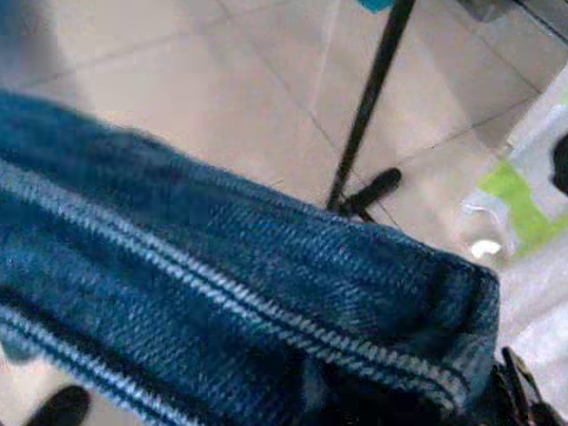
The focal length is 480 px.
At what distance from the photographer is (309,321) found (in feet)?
0.258

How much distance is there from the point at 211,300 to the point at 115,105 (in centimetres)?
106.1

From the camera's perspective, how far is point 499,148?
1040 mm

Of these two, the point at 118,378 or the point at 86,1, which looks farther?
the point at 86,1

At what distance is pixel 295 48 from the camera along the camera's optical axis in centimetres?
117.5

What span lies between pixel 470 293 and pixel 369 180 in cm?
92.3

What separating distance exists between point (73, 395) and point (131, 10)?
3.110 feet

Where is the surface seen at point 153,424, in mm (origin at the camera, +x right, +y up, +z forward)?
(-20, -33, 74)

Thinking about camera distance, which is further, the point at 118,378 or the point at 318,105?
the point at 318,105

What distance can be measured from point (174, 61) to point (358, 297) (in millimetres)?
1140

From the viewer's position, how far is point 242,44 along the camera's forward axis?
1.170m

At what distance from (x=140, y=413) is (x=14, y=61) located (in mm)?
1252

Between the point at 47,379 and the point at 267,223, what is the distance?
31.62 inches

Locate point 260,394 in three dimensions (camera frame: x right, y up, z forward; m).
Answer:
(-0.004, -0.028, 0.074)

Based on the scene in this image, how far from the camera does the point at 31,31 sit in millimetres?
1149

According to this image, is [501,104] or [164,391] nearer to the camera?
[164,391]

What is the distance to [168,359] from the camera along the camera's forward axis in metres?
0.077

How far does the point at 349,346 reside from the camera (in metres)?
0.077

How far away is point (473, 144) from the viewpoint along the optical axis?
1.061 m

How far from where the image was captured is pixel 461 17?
1285 mm

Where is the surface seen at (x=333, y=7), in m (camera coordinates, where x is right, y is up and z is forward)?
(0.135, 0.563, 1.268)
